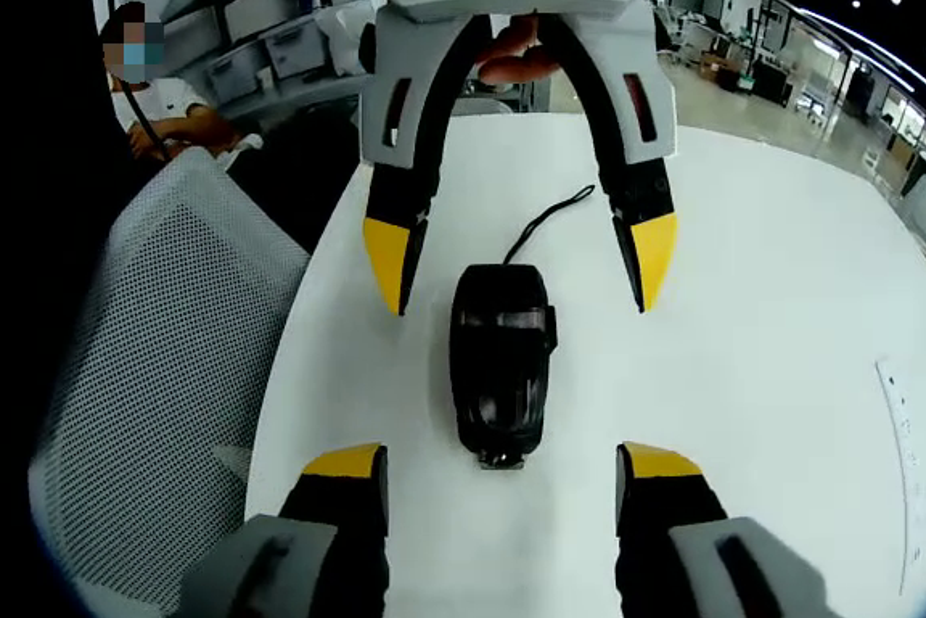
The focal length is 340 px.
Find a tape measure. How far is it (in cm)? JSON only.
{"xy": [503, 356], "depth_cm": 14.1}
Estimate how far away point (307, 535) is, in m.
0.050
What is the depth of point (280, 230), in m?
0.265
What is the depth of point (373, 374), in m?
0.211
